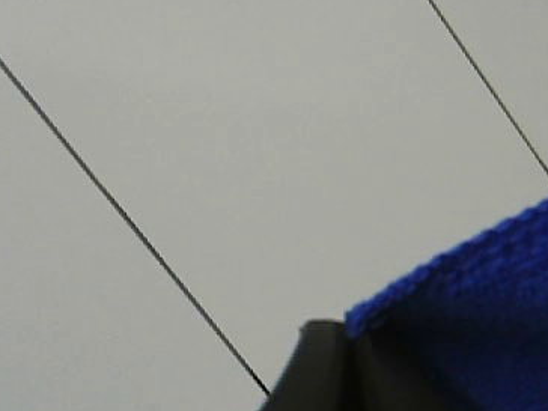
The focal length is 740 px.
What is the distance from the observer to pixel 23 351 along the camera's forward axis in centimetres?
57.0

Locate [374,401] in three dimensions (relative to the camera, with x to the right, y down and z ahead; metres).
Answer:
(0.012, 0.024, 0.091)

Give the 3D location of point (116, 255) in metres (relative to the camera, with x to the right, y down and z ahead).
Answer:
(-0.119, 0.037, 0.584)

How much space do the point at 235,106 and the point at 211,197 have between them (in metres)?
0.08

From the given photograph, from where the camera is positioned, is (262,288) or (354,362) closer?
(354,362)

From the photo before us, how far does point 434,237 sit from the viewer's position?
0.64m

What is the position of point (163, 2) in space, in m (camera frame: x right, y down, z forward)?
(-0.088, -0.163, 0.602)

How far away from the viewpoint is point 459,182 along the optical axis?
64.6cm

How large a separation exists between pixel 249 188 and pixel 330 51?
13.6 cm

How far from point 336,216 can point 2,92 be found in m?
0.27

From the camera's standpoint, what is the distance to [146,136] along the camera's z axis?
1.952 ft

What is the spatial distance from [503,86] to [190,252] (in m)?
0.32

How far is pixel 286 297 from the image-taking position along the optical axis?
0.61m

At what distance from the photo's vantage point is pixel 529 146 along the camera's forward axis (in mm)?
672

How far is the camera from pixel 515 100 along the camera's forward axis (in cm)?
67.3

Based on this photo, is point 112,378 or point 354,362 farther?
point 112,378

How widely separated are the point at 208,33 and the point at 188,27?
1.6cm

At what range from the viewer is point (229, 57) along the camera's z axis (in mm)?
610

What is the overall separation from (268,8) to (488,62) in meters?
0.21

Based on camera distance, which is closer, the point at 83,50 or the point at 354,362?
the point at 354,362

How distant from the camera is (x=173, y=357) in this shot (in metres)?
0.59
